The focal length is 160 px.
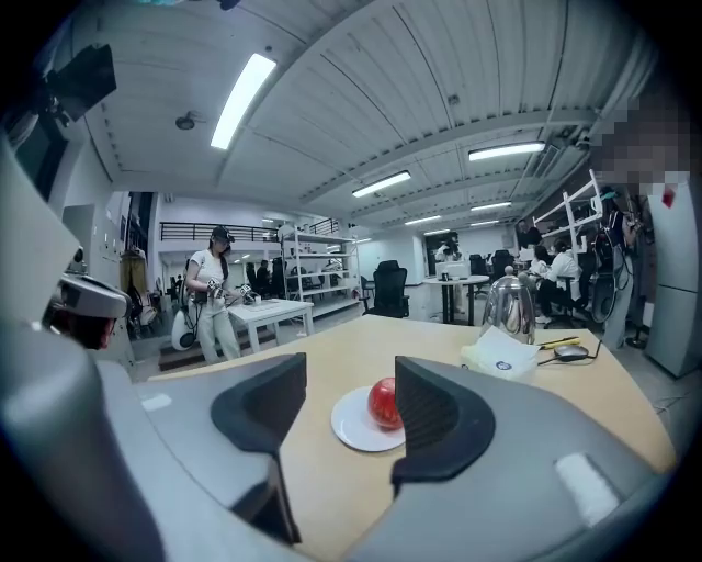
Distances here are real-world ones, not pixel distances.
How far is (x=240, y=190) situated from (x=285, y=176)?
927mm

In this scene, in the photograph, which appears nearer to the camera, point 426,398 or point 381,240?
point 426,398

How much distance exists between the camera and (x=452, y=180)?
3195 mm

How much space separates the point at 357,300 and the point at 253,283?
277.4 cm

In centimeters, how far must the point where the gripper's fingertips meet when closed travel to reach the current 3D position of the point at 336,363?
40.1

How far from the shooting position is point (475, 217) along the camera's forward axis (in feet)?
14.197

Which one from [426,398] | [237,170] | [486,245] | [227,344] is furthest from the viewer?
[486,245]

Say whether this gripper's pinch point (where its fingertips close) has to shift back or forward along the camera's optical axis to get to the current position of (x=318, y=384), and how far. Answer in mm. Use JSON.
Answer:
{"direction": "forward", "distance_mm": 250}

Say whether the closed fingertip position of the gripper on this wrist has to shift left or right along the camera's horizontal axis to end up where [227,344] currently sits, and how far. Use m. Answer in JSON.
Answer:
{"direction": "left", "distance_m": 1.228}

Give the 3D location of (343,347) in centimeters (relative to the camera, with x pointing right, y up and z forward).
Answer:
(-2.3, -25.1, 55.6)

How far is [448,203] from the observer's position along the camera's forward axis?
4.454 m

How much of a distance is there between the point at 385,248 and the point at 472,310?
3.883 meters

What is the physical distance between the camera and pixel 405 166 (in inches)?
106.61

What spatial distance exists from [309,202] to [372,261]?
317.9cm

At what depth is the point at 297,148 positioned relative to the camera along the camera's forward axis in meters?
2.036

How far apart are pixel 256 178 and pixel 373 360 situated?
3.461 m

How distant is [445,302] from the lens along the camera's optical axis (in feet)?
7.200

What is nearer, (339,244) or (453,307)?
(453,307)

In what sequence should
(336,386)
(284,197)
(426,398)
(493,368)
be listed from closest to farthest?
(426,398) < (493,368) < (336,386) < (284,197)

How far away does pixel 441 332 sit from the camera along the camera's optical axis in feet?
1.876

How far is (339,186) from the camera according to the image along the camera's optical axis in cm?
301.8

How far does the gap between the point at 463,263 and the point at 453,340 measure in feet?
6.689

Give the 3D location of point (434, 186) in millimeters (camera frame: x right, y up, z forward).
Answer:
(2077, 2220, 3525)

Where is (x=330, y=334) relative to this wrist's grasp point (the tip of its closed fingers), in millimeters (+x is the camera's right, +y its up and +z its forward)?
(-78, -196, 580)

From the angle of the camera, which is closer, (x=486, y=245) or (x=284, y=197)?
(x=284, y=197)

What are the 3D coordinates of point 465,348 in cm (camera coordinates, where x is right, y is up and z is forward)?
(24.9, -15.6, 29.9)

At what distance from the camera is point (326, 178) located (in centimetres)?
299.9
